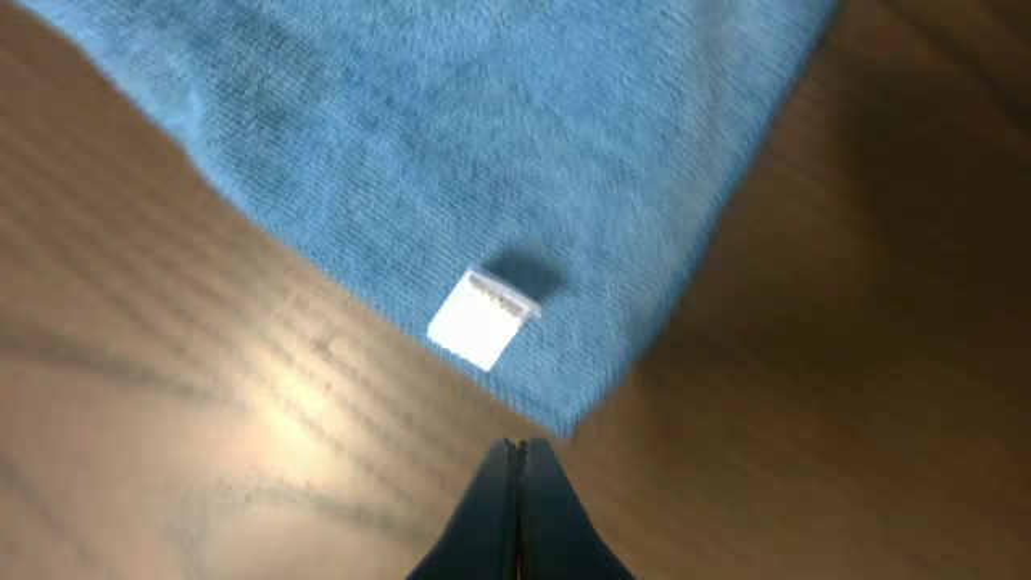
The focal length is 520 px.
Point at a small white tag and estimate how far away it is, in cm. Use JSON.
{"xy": [485, 311], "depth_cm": 14.8}
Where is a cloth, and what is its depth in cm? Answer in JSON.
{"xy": [517, 137], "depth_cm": 15.0}
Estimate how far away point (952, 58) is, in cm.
14.1
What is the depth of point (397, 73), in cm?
15.1
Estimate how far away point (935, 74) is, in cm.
14.1
